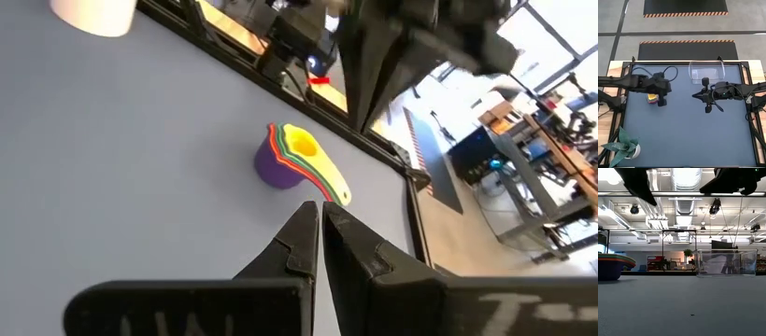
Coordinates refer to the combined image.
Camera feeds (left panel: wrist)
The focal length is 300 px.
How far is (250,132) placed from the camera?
482 mm

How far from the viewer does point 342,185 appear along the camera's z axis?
0.417m

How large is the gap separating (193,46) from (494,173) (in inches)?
145.59

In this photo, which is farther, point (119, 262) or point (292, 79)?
point (292, 79)

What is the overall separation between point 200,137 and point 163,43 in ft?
0.662

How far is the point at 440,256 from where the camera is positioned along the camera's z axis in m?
2.143

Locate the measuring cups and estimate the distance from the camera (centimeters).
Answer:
[294, 160], 39.4 centimeters

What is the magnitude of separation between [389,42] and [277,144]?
8.65 inches

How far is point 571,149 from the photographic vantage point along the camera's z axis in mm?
3003

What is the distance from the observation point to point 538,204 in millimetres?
2786

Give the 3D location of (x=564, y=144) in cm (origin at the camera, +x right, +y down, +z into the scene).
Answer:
(268.1, -22.7, 304.3)

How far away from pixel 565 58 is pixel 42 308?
5804mm

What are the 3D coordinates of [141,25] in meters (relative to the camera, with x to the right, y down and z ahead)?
(-0.254, -0.230, 0.493)

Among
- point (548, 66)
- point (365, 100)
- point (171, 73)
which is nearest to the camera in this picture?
point (365, 100)

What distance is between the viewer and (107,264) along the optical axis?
0.866 ft

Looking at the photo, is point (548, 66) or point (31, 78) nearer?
point (31, 78)

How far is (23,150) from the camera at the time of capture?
28.0 cm

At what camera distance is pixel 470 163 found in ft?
10.657
